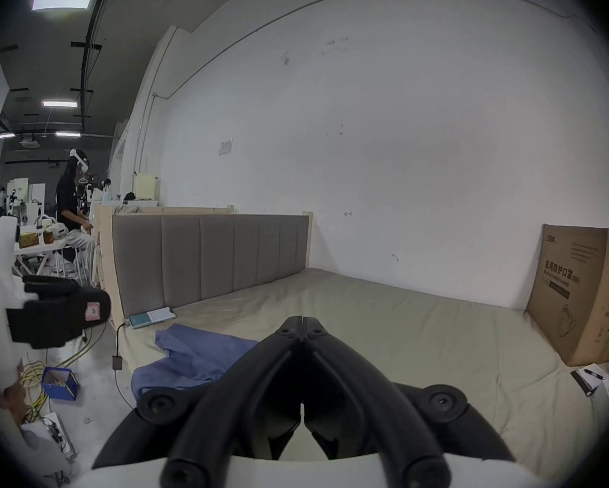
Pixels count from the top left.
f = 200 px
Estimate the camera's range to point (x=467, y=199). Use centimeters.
86.2 cm.
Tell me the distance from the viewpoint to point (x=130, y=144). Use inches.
104.2 in.
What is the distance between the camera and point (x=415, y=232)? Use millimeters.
1052 mm.
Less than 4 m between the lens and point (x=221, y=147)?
Yes.
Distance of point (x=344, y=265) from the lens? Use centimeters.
131.0 cm.
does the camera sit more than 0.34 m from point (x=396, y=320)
Yes.
